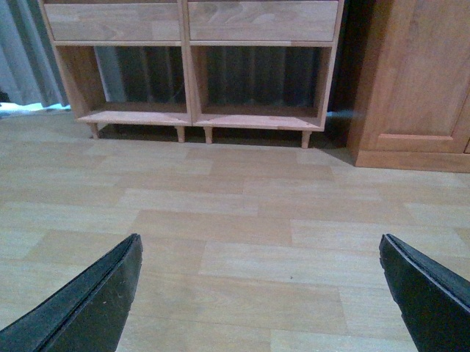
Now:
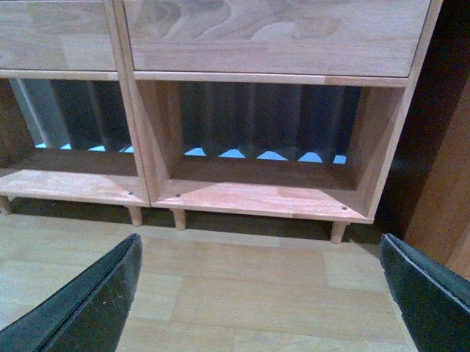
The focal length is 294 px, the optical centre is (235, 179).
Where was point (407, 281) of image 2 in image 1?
on the gripper
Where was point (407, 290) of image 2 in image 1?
on the gripper
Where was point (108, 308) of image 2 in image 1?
on the gripper
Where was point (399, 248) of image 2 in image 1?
on the gripper
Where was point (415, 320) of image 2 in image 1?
on the gripper
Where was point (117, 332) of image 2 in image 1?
on the gripper
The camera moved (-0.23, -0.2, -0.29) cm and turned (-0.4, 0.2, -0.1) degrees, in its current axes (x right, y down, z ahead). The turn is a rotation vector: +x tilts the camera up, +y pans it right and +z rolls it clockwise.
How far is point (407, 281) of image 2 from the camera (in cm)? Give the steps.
Same point in image 1: it moves with the camera, so can't triangulate
Depth ≈ 8.6 cm
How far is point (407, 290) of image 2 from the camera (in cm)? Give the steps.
Same point in image 1: it moves with the camera, so can't triangulate
Depth ≈ 8.7 cm
